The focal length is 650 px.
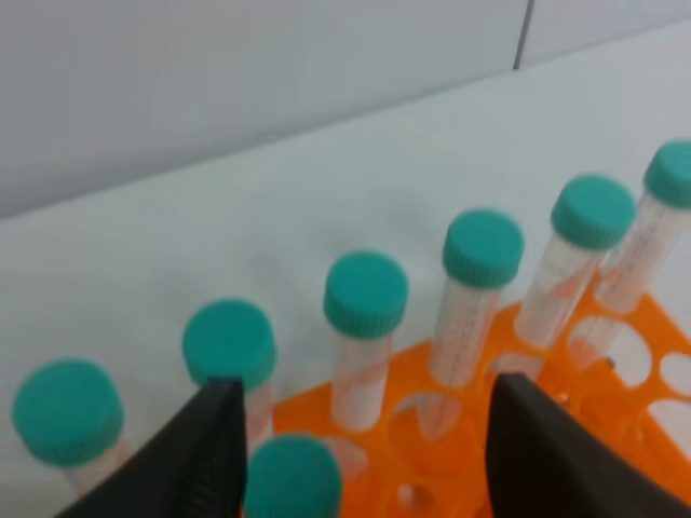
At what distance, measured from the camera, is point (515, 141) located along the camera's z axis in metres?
0.44

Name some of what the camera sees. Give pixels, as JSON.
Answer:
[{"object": "rack", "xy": [475, 454]}]

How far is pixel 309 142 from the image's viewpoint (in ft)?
1.44

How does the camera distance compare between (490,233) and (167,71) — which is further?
(167,71)

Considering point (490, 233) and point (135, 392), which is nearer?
point (490, 233)

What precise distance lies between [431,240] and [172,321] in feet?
0.49

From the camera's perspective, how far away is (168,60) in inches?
15.03

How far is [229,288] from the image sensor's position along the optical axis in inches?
13.97

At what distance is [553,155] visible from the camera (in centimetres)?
42.7

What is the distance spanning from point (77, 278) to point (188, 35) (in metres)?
0.15

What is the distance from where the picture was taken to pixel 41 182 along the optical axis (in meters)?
0.40

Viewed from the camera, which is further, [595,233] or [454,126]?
[454,126]

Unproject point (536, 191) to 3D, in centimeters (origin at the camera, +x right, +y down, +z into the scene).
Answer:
(11.7, -3.9, 40.5)

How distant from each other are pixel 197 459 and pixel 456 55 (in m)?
0.43

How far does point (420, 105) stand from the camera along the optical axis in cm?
46.9

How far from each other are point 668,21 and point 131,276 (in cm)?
46.0

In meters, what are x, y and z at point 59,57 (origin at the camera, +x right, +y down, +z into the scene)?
(-0.151, -0.105, 0.352)

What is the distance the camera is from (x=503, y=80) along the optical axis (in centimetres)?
49.0
